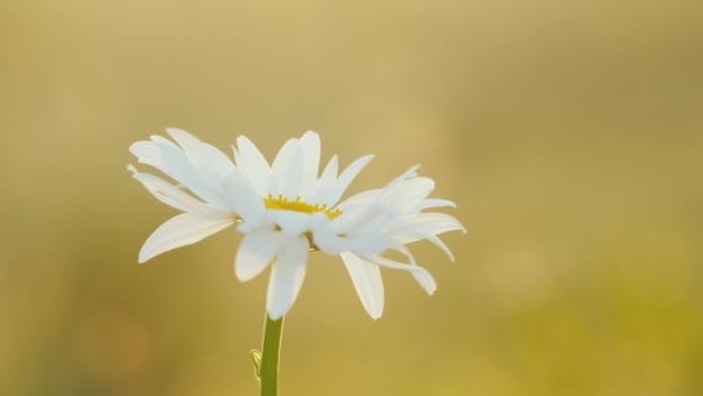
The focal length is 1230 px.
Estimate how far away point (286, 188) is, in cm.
20.6
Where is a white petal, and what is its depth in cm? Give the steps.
Pixel: (174, 195)
Opposite edges: (127, 168), (228, 215)
Span in the image = √((228 − 127)² + (215 − 168)²) = 111 px
Physical span ≈ 1.6 cm
Depth = focal length × physical span ÷ span in the image = 1230 × 1.6 ÷ 111 = 17.7 cm
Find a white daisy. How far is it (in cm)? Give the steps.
Pixel: (290, 212)
Opposite edges: (128, 168), (450, 251)
Span in the image = √((450 − 128)² + (251 − 168)²) = 333 px
Physical span ≈ 4.9 cm
Depth = focal length × physical span ÷ span in the image = 1230 × 4.9 ÷ 333 = 18.1 cm
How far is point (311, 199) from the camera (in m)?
0.207
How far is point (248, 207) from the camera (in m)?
0.173
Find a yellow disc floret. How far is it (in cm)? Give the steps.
Pixel: (298, 206)
Opposite edges: (264, 200), (341, 213)
Span in the image = √((341 − 264)² + (213 − 200)²) = 78 px
Physical span ≈ 1.3 cm
Depth = focal length × physical span ÷ span in the image = 1230 × 1.3 ÷ 78 = 20.5 cm
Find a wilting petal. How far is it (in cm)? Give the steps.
Pixel: (180, 234)
Opposite edges: (139, 253), (232, 219)
Span in the image = √((232 − 139)² + (253 − 219)²) = 99 px
Physical span ≈ 1.5 cm
Depth = focal length × physical span ÷ span in the image = 1230 × 1.5 ÷ 99 = 18.6 cm
